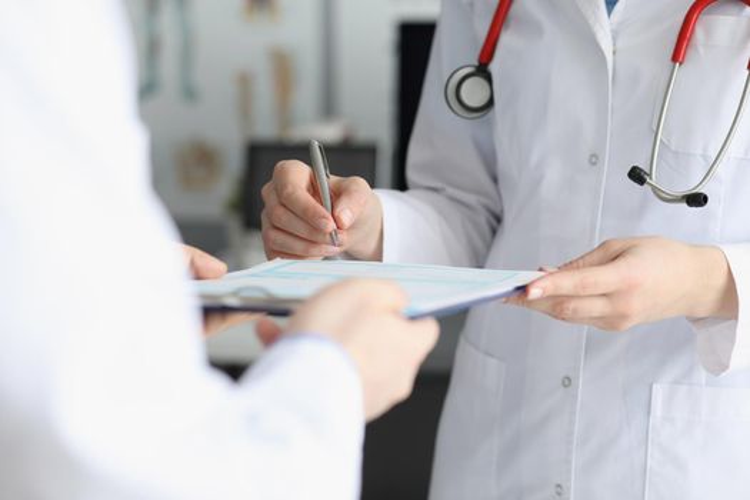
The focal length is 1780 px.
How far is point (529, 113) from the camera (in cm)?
176.0
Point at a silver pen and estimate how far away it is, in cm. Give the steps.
Location: (323, 182)
Endpoints: (315, 140), (336, 246)
Span in the image = sqrt((336 - 315)^2 + (246 - 140)^2) = 108 px
Real span: about 9.9 cm
Distance from the camera = focal length * real span / span in the image = 1780 * 9.9 / 108 = 163.2 cm
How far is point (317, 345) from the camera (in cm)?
114.0
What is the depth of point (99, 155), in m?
1.076
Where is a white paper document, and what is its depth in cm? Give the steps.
Location: (316, 276)
Endpoints: (196, 287), (542, 273)
Span in the image = sqrt((542 - 196)^2 + (287 - 273)^2) = 346 px
Real span: about 25.5 cm
Distance from the camera = focal length * real span / span in the image = 1780 * 25.5 / 346 = 131.2 cm
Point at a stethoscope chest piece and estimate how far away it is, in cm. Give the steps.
Location: (470, 92)
Endpoints: (467, 117), (472, 65)
Span in the image = sqrt((472 - 467)^2 + (117 - 65)^2) = 52 px
Real span: about 5.4 cm
Distance from the camera = focal length * real span / span in the image = 1780 * 5.4 / 52 = 184.8 cm
